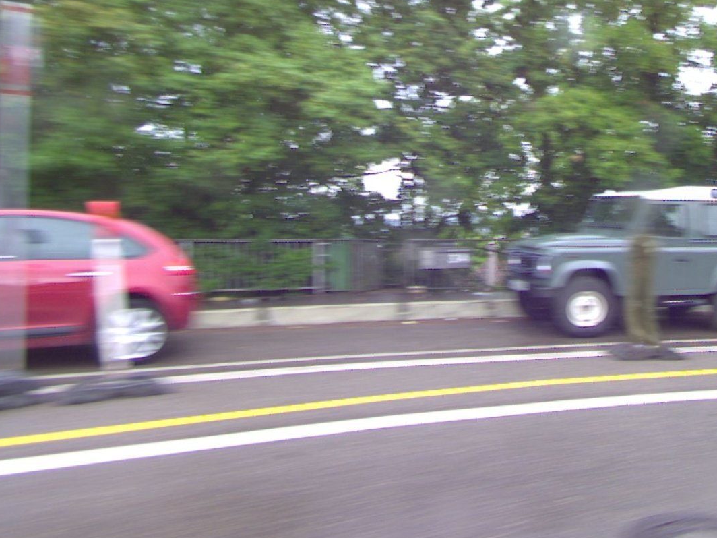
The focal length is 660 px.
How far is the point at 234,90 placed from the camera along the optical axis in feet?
33.6

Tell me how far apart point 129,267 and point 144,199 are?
449 cm

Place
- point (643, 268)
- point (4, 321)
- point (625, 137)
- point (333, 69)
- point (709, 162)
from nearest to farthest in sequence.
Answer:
1. point (4, 321)
2. point (643, 268)
3. point (625, 137)
4. point (333, 69)
5. point (709, 162)

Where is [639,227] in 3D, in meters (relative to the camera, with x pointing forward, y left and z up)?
(7.27, -3.22, 0.45)

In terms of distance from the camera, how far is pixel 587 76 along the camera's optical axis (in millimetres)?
12459

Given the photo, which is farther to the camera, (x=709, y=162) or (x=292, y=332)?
(x=709, y=162)

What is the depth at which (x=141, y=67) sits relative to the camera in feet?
32.9

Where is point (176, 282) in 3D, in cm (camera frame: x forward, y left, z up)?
(711, 184, -12)

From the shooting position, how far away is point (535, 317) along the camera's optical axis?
966 cm

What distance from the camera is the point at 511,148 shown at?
12.5 m

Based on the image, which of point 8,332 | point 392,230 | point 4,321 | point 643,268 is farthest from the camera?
point 392,230

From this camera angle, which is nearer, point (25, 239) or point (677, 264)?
point (25, 239)

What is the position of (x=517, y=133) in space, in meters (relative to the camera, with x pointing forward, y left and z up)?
(12.60, -3.11, 2.53)

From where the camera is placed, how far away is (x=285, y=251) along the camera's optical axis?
1199 centimetres

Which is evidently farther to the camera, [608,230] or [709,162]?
[709,162]

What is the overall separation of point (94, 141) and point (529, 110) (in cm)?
767

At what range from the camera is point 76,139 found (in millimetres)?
10090

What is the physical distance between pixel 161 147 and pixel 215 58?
167cm

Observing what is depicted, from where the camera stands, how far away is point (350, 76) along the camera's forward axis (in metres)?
11.4

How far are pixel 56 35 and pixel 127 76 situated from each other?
121 cm

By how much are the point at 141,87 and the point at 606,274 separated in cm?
740

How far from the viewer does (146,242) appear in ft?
23.1

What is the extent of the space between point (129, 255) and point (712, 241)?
7.35 metres
